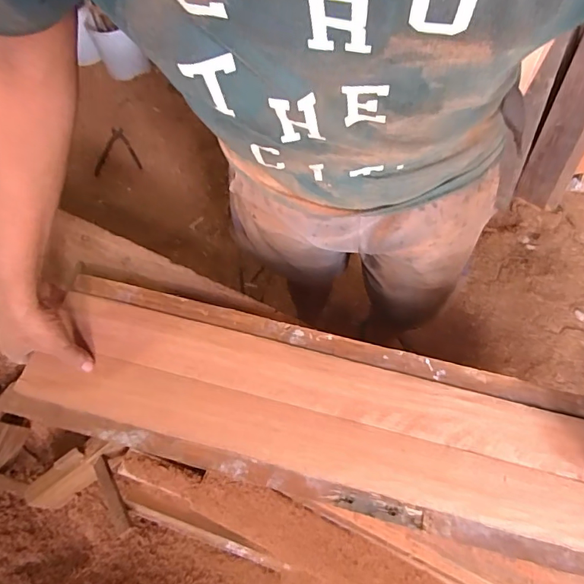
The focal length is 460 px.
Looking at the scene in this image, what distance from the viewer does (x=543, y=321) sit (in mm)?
1286

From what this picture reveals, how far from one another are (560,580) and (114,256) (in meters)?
0.721

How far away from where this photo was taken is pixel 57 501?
28.08 inches

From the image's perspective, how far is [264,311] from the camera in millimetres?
640

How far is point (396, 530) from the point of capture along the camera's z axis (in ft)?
1.762

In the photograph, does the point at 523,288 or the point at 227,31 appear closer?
the point at 227,31

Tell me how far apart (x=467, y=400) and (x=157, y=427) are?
1.252 ft

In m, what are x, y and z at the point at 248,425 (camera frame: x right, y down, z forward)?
(-0.052, 0.167, 0.567)

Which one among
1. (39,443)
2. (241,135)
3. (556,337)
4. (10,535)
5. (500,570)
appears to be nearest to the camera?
(241,135)

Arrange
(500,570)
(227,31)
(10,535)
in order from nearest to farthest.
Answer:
(227,31) → (500,570) → (10,535)

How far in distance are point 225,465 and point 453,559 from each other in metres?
0.289

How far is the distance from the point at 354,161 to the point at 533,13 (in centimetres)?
21.9

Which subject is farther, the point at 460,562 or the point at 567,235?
the point at 567,235

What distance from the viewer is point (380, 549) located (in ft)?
2.210

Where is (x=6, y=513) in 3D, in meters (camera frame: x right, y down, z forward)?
(-0.439, 0.342, 0.718)

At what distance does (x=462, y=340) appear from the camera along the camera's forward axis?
4.114ft

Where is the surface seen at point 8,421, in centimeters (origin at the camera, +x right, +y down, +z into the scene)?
(-46.6, 21.4, 77.4)

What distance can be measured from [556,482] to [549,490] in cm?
1.3

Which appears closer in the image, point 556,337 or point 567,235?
point 556,337

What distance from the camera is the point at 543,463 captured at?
1.667ft

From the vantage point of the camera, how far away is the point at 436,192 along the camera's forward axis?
0.568 m

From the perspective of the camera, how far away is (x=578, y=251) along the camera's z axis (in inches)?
53.67

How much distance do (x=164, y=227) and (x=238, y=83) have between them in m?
1.247
